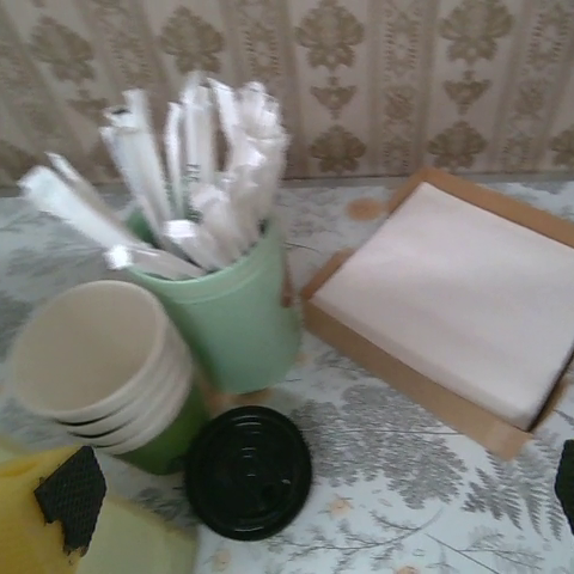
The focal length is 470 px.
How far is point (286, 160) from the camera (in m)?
0.583
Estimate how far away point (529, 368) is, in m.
0.352
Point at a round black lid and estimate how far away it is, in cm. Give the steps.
Location: (248, 460)
Edges: (201, 519), (295, 426)
Size in the image = sqrt((295 - 201)**2 + (519 - 426)**2) = 132 px
Real size ~ 8.9 cm
Depth = focal length * real size / size in the image = 470 * 8.9 / 132 = 31.7 cm
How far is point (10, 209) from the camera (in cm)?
58.5
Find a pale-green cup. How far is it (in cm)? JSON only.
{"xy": [230, 313], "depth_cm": 31.4}
